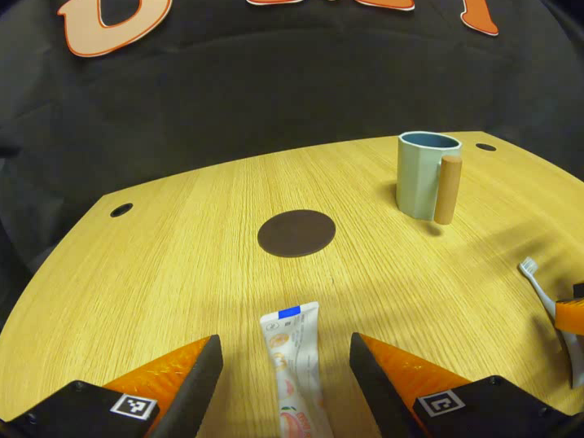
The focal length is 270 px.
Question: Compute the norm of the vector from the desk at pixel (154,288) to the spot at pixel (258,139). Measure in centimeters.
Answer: 45.4 cm

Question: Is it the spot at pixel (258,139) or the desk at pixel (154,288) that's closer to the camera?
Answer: The desk at pixel (154,288)

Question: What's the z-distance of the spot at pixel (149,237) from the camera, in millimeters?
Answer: 370 mm

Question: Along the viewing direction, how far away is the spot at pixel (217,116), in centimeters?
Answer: 52.7 cm

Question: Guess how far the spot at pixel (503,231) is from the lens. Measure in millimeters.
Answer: 258 mm

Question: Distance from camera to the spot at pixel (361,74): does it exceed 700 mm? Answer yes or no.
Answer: No

